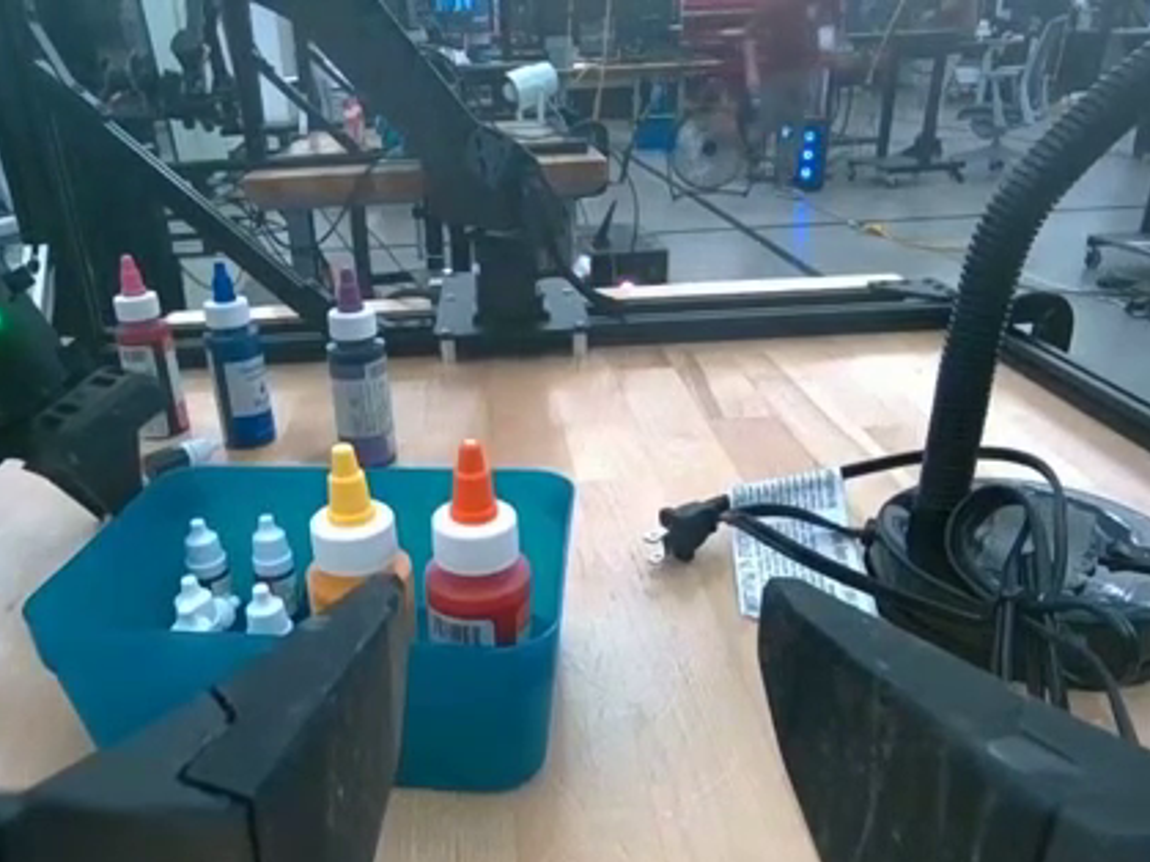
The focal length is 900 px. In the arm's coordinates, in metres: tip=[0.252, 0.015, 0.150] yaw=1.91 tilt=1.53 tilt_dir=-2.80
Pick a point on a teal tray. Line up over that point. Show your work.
Teal tray: at (127, 668)
Where the gripper would land: below the image
Error right in the image ≈ -0.136 m
Error up in the image ≈ 0.147 m
Image right, in the arm's axes = (cos(yaw), sin(yaw)) = (cos(1.91), sin(1.91)) = (-0.333, 0.943)
Image up, in the arm's axes = (-sin(yaw), cos(yaw)) = (-0.943, -0.333)
Move = error right × image right + error up × image up = -0.136 × (-0.333, 0.943) + 0.147 × (-0.943, -0.333) = (-0.093, -0.177) m
Goal = tip + move = (0.252, 0.015) + (-0.093, -0.177) = (0.159, -0.162) m
Length of the move = √((-0.093)² + (-0.177)²) = 0.200 m
Lined up to begin with (within 0.02 m)? 0.200 ≥ 0.02, so no
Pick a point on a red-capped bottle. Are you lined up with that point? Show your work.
Red-capped bottle: at (481, 575)
Where the gripper would land: below the image
Error right in the image ≈ -0.021 m
Error up in the image ≈ 0.146 m
Image right, in the arm's axes = (cos(yaw), sin(yaw)) = (cos(1.91), sin(1.91)) = (-0.333, 0.943)
Image up, in the arm's axes = (-sin(yaw), cos(yaw)) = (-0.943, -0.333)
Move = error right × image right + error up × image up = -0.021 × (-0.333, 0.943) + 0.146 × (-0.943, -0.333) = (-0.131, -0.068) m
Goal = tip + move = (0.252, 0.015) + (-0.131, -0.068) = (0.121, -0.053) m
Length of the move = √((-0.131)² + (-0.068)²) = 0.148 m
Lined up (within 0.02 m)? 0.148 ≥ 0.02, so no
